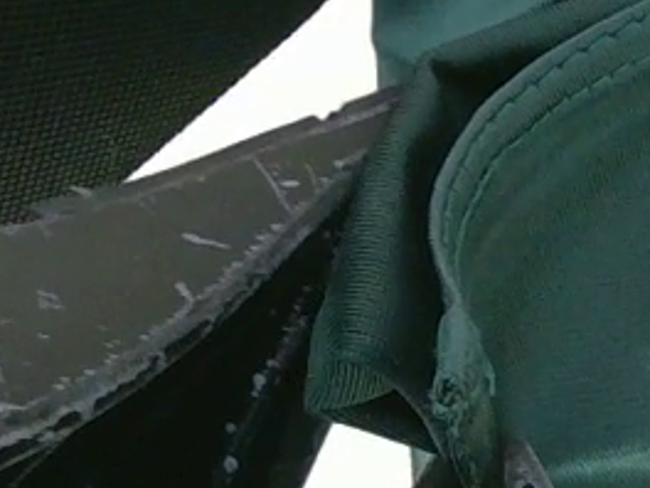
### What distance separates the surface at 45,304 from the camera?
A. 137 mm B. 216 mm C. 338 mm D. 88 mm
D

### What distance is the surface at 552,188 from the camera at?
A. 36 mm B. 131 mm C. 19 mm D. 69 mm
B

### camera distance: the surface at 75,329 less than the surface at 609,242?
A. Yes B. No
A

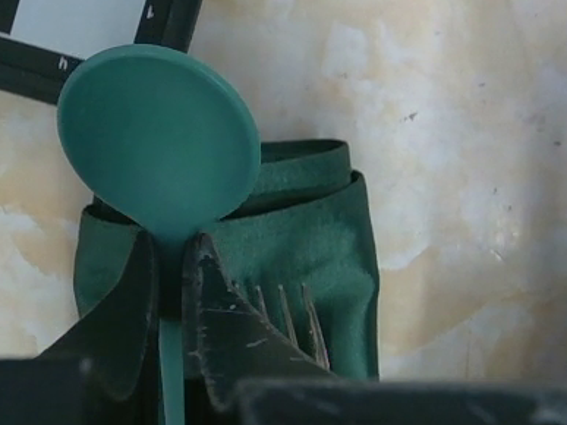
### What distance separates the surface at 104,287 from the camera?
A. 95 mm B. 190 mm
B

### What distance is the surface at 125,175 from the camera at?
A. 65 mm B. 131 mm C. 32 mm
B

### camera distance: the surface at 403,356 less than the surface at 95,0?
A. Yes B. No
B

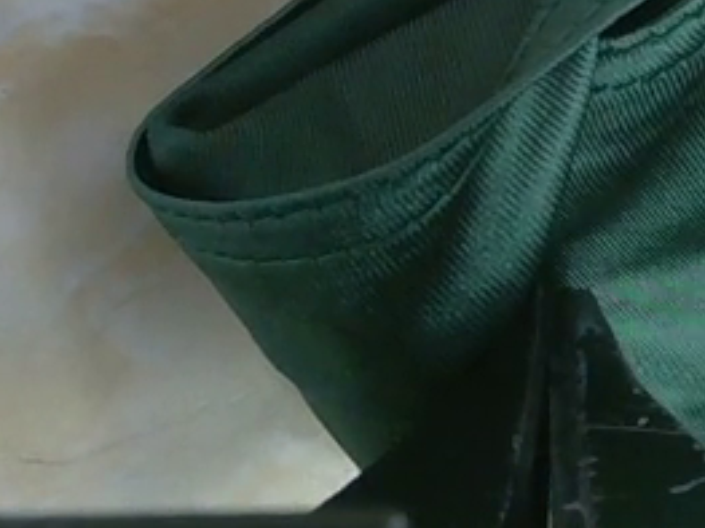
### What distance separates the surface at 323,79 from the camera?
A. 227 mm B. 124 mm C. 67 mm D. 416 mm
B

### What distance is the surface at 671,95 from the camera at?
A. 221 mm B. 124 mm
B

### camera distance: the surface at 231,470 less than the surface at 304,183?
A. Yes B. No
B

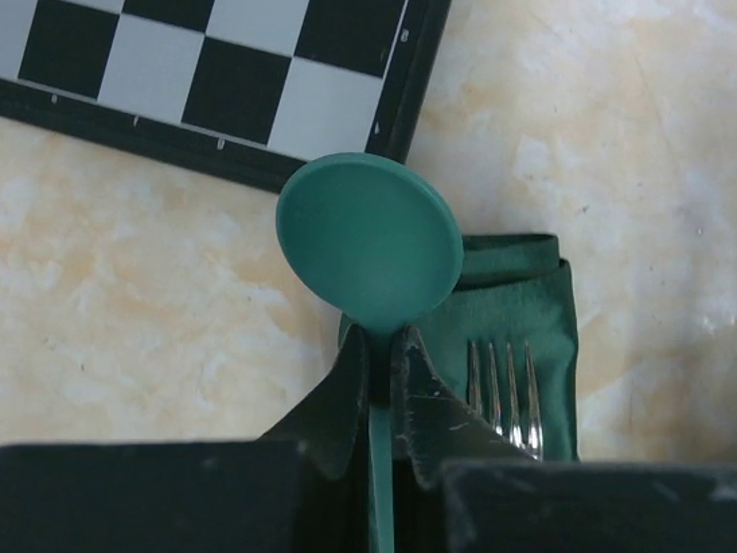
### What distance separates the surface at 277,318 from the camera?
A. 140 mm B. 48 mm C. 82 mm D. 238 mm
D

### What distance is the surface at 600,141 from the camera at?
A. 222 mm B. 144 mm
A

